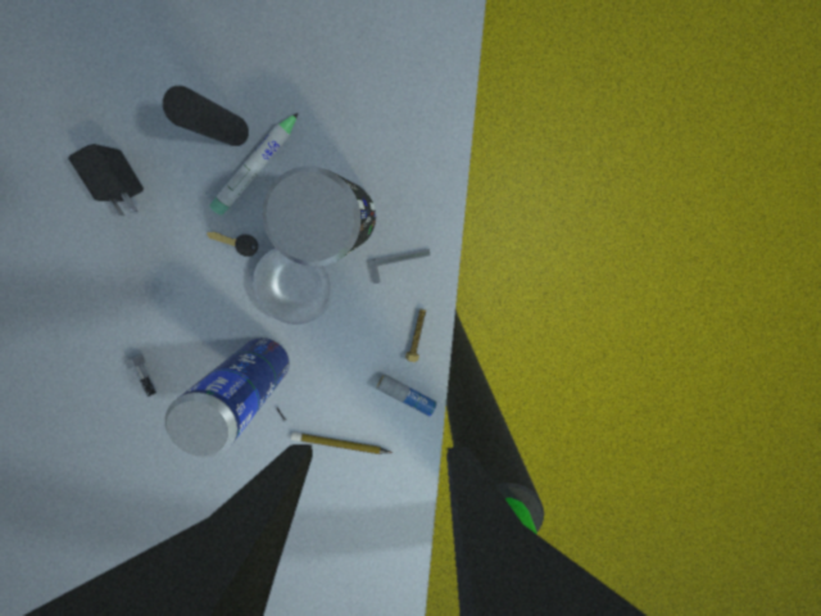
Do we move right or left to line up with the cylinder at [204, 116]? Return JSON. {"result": "left"}
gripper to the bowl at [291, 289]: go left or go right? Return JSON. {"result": "left"}
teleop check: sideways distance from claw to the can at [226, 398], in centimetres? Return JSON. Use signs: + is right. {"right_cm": -13.0}
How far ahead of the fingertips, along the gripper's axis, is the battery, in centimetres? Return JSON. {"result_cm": 25.9}
